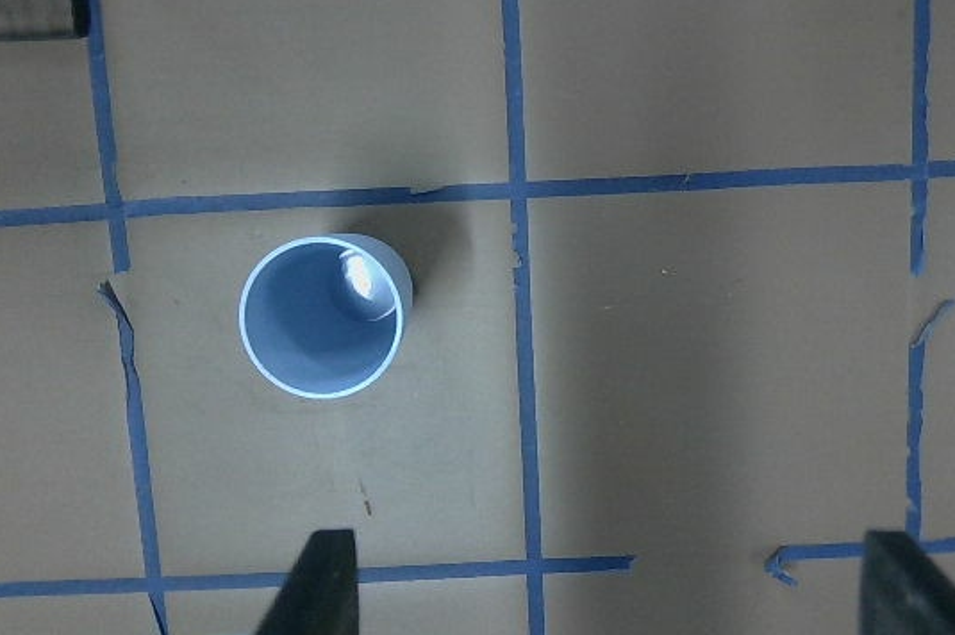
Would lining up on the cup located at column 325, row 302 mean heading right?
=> No
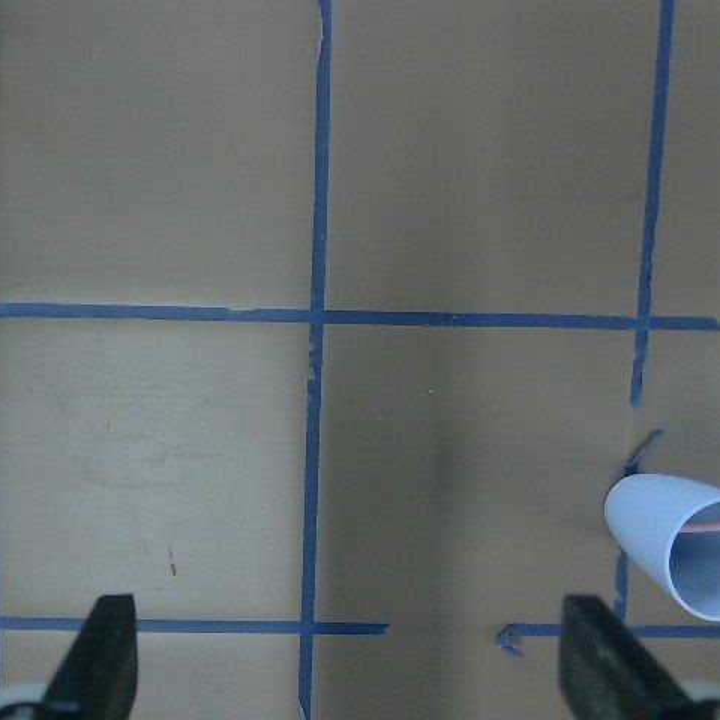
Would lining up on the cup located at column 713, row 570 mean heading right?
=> Yes
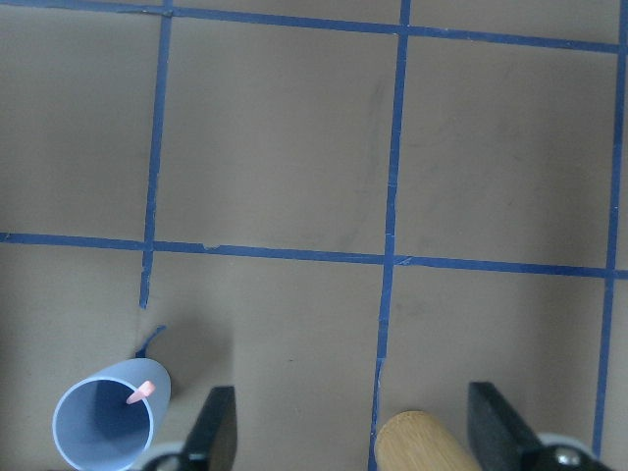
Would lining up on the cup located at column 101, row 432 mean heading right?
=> No
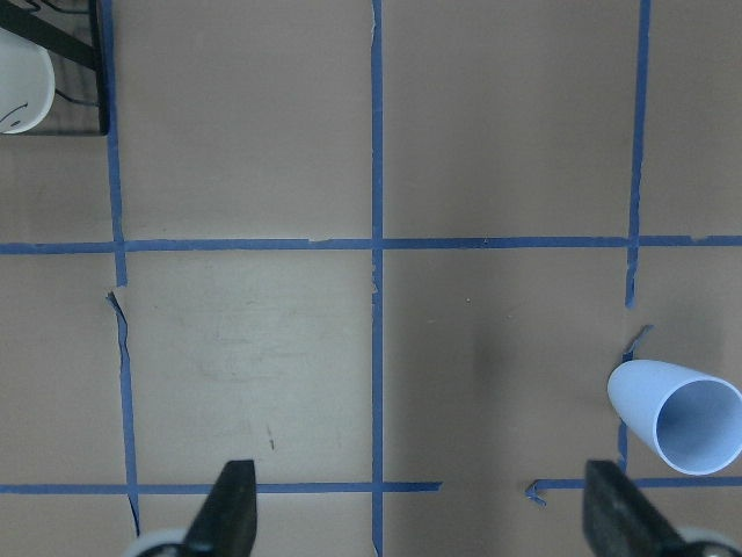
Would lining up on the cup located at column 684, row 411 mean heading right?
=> Yes
